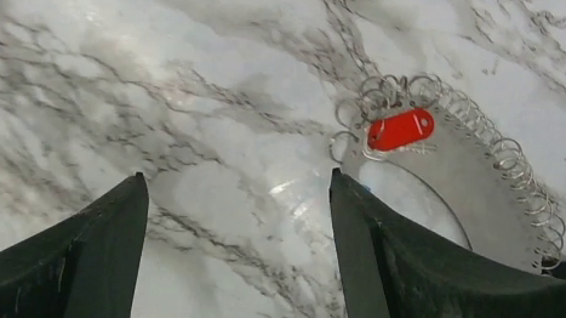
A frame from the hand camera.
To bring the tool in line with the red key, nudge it right.
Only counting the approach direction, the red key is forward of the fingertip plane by 13.1 centimetres.
